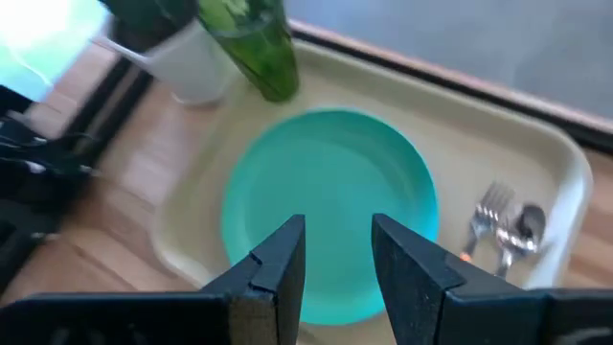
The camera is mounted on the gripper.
**Question:** Left/right offset of the spoon at (524, 228) with respect to the end effector (millimeters)?
**Answer:** right 215 millimetres

**Question:** What depth does the camera see the fork at (484, 216) at (millimeters)?
**Answer:** 357 millimetres

**Question:** Please report the left/right offset of the fork at (484, 216) from the gripper. Measure in millimeters.
**Answer:** right 189 millimetres

**Question:** What's the remaining forward stroke to the teal plate at (329, 195) (millimeters)?
**Answer:** 262 millimetres

**Question:** How far ahead of your fingertips is the spoon at (524, 228), counting only the way the gripper faces (millimeters)?
**Answer:** 191 millimetres

**Question:** Q: Based on the wrist camera image, which vertical direction must the end effector shift to point directly at the spoon at (524, 228)?
**Answer:** down

